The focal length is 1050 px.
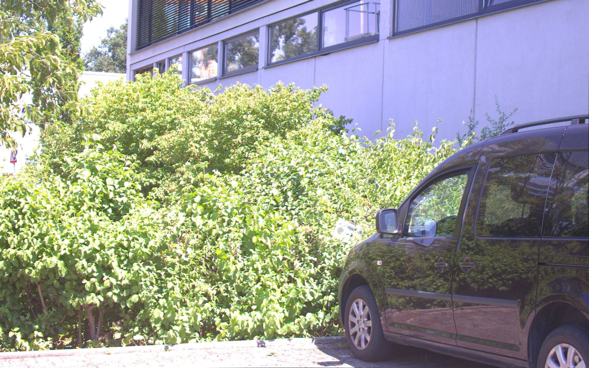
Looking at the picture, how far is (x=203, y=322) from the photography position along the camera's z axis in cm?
895

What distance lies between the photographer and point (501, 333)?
6.77 metres

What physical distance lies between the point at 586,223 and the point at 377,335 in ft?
9.14

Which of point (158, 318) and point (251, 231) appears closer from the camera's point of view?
point (158, 318)

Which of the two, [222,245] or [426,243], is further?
[222,245]

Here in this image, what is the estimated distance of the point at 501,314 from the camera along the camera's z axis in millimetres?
6797

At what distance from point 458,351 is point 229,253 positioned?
2.76 meters

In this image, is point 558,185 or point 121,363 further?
point 121,363

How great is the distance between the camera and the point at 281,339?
30.0 ft

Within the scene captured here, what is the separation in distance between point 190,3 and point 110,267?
22216 millimetres

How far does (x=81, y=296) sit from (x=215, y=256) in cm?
130

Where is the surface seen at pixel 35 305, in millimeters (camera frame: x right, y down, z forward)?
(-2232, 1077, 9116)

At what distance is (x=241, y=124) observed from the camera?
16.4m

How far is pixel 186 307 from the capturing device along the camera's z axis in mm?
8909

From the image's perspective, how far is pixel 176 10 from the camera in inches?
1214

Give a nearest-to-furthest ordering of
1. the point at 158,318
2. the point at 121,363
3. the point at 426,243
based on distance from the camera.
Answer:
the point at 426,243 → the point at 121,363 → the point at 158,318

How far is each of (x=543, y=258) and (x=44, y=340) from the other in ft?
14.0

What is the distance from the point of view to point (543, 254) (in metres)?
6.45

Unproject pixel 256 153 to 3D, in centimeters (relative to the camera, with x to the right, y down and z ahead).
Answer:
(-56, -42, 1653)

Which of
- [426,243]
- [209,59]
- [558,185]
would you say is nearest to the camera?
[558,185]

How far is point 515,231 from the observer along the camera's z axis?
685cm

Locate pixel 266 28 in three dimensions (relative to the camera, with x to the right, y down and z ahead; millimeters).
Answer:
(-601, -3443, 23942)

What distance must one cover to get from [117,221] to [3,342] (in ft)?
4.66
